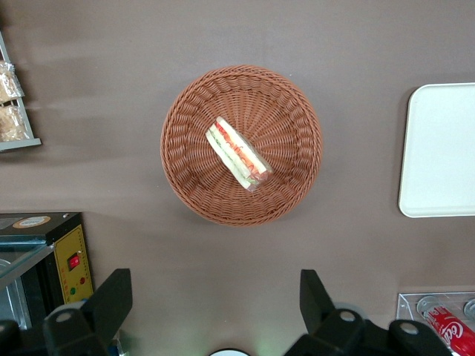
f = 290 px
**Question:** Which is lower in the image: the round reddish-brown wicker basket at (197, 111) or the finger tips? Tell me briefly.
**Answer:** The finger tips are lower in the image.

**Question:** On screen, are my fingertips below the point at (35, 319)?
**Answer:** No.

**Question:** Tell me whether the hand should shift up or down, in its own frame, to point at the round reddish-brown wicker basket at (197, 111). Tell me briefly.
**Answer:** Shift up.

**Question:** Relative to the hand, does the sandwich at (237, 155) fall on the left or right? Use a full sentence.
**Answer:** To line up with the sandwich at (237, 155), the gripper must shift right.

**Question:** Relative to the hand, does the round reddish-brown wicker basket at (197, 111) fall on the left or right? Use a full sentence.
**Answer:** To line up with the round reddish-brown wicker basket at (197, 111), the gripper must shift left.

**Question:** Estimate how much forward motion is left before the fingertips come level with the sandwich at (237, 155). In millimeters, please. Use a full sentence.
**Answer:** The remaining forward travel before the fingers are even with the sandwich at (237, 155) is 329 mm.

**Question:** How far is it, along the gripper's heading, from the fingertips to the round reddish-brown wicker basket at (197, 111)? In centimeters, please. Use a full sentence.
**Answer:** For the fingertips to be even with the round reddish-brown wicker basket at (197, 111), the arm must advance 41.1 cm.

